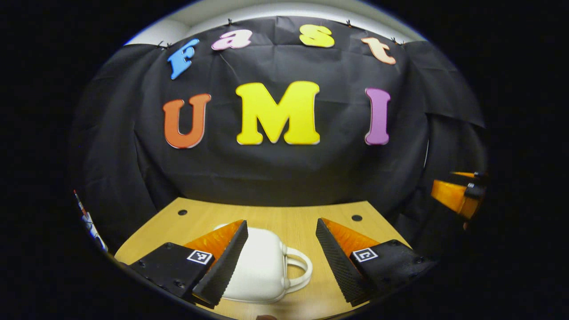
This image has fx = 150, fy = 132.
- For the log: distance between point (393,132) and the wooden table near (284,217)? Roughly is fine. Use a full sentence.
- The distance of point (393,132) from the wooden table near (284,217) is about 27 inches.
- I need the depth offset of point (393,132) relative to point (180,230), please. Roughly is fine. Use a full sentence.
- The camera's distance to point (393,132) is greater than its distance to point (180,230) by 4 inches.
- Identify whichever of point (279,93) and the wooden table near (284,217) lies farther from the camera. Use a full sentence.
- Measured from the camera, the farther of point (279,93) and the wooden table near (284,217) is the wooden table near (284,217).
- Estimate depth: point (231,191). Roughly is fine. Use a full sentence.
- Point (231,191) has a depth from the camera of 24 inches.
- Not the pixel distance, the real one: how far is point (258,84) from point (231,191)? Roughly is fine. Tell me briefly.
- Straight-line distance, point (258,84) to point (231,191): 21 inches.
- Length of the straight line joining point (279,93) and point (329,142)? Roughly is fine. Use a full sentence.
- Taking depth into account, point (279,93) and point (329,142) are 12 inches apart.
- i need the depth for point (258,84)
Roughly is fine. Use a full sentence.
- The z-distance from the camera to point (258,84) is 19 inches.
